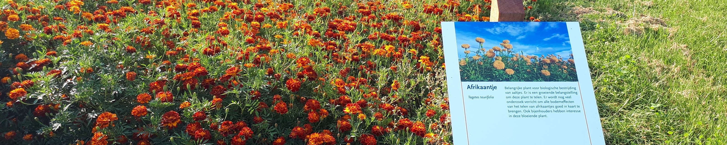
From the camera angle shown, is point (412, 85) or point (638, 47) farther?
point (638, 47)

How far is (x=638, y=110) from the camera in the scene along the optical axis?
10.3 feet

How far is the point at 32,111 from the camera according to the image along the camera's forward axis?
97.6 inches

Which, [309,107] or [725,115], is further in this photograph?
[725,115]

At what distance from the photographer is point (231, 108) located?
2.52 meters

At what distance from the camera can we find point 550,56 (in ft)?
7.91

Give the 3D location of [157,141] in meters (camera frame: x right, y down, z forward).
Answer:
(-0.98, 0.33, 2.27)

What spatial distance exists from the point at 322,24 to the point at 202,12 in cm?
92

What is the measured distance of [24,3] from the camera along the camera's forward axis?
10.8ft

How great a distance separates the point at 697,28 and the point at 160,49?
4.34 m

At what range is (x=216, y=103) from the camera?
230 cm

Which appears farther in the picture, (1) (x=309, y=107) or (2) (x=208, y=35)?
(2) (x=208, y=35)

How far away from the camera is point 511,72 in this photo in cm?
234

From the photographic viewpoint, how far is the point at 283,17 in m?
3.67

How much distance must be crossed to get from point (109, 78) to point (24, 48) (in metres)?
0.90

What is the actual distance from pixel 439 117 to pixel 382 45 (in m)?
0.93

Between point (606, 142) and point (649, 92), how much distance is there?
703 mm

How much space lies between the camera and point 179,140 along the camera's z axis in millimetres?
2277

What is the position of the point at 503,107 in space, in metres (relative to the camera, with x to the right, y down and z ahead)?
(0.66, 0.16, 2.25)

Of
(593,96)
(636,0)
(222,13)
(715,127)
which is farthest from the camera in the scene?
(636,0)

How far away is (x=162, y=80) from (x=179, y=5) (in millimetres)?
1197

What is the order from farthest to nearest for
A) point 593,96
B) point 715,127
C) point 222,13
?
point 222,13
point 715,127
point 593,96

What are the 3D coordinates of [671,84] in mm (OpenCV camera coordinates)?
(2162, 82, 3363)
